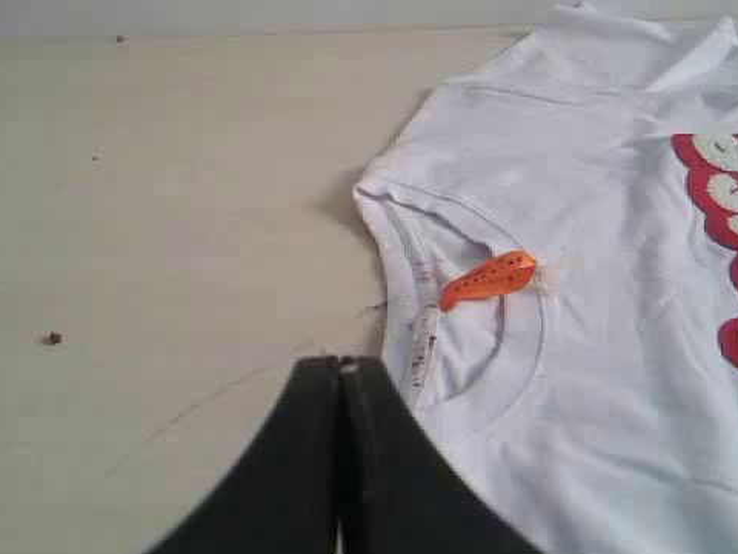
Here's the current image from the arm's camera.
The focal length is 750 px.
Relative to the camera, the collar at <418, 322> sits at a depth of 369 mm.
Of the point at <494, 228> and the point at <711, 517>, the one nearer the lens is the point at <711, 517>.
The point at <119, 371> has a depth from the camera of 360 mm.
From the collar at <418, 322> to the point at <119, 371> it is 144 mm.
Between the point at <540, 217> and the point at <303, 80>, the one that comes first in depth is the point at <540, 217>.
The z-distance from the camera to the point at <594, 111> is 533 mm.
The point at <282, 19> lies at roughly 656 mm from the camera.
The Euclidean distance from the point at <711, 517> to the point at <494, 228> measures 186 mm.
